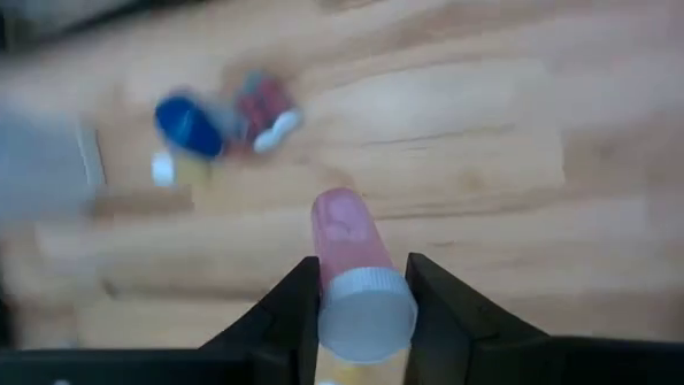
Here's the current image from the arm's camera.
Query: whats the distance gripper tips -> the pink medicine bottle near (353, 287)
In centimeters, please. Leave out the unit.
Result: 2.2
